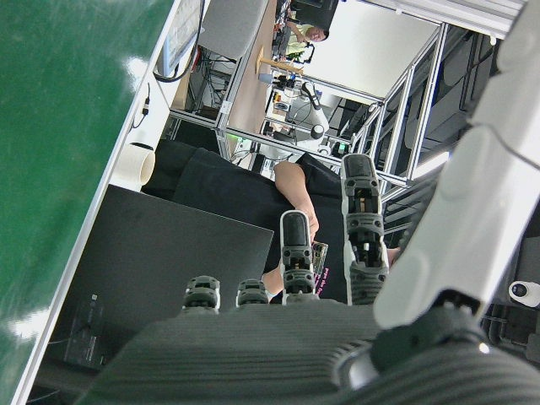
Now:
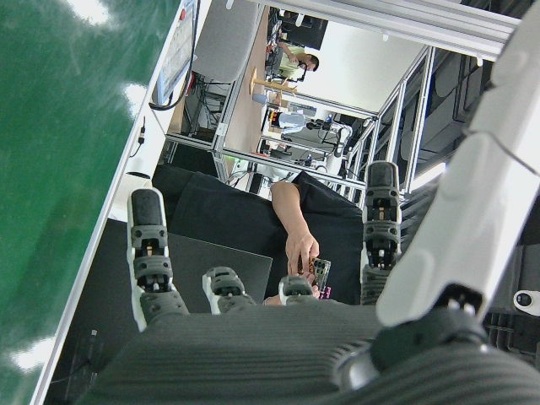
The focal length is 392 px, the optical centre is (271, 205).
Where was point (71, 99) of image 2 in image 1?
[82, 37]
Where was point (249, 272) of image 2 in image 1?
[250, 245]
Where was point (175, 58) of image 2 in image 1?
[182, 29]
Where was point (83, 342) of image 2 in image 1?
[83, 306]
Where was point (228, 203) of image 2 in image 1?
[230, 180]
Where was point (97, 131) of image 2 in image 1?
[106, 76]
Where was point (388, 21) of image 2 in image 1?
out of view
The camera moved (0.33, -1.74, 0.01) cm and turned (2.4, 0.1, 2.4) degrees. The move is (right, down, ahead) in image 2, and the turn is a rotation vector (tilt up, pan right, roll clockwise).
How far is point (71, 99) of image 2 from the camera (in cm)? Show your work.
Match in image 1: (82, 37)
Lens distortion: small
Without the rotation = (82, 37) rotated by (-2.4, -0.1, -2.4) degrees = (78, 64)
Disparity in y = 64 - 99 = -35 px
Pixels from centre = 64 - 205 = -141 px
Depth = (focal length * move down - pixels from centre * move ahead) / disparity = (392 * (-1.74) - (-141) * 0.01) / (-35) = (-682.08 - (-1.41)) / (-35) = -680.67 / (-35) = 19.4 cm
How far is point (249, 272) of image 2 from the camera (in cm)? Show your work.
Match in image 1: (250, 245)
Lens distortion: small
Without the rotation = (250, 245) rotated by (-2.4, -0.1, -2.4) degrees = (251, 263)
Disparity in y = 263 - 272 = -9 px, too small to triangulate
Estimated depth: about 61.1 cm
